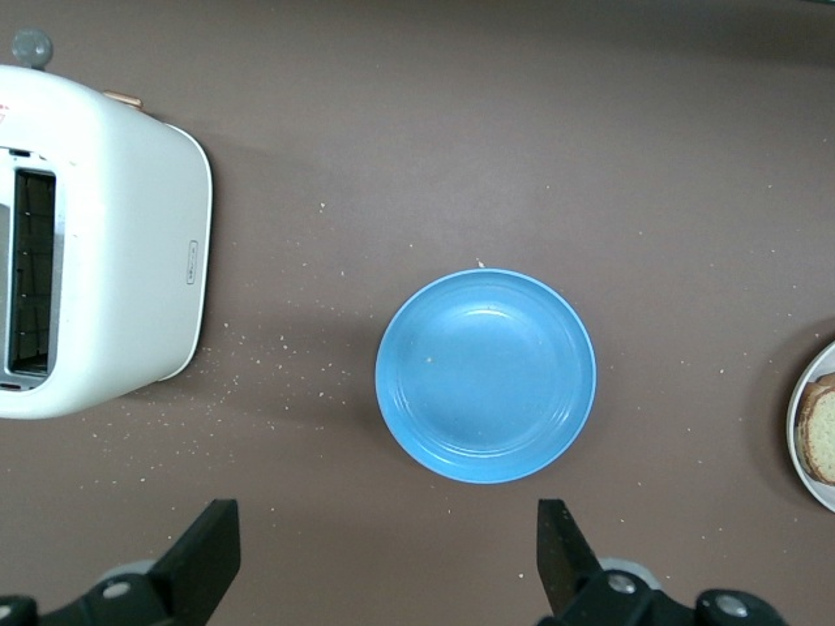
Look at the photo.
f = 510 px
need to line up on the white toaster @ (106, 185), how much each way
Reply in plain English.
Jog 186 millimeters left and 131 millimeters up.
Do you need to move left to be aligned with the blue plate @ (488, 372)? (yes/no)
No
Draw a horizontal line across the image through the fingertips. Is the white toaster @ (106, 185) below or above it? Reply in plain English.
In the image, the white toaster @ (106, 185) is above the fingertips.
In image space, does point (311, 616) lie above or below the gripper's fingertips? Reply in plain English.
Point (311, 616) appears below the gripper's fingertips in the frame.
